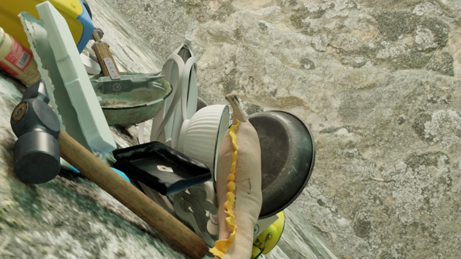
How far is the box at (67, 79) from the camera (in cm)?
68.5
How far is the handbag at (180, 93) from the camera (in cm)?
92.0
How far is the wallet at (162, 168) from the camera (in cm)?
74.9
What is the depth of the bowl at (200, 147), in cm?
83.1
